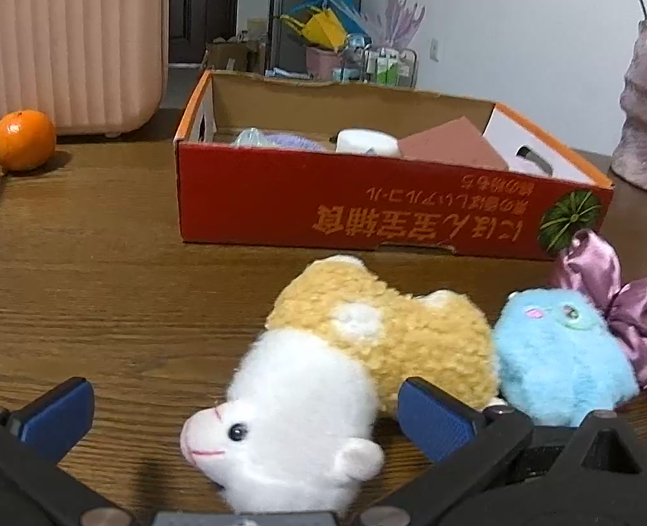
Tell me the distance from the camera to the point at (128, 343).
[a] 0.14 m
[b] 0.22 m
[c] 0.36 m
b
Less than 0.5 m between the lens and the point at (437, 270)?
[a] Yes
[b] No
a
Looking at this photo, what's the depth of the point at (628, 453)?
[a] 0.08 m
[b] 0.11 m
a
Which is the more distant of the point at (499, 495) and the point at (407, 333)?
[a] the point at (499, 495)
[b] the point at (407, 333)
b
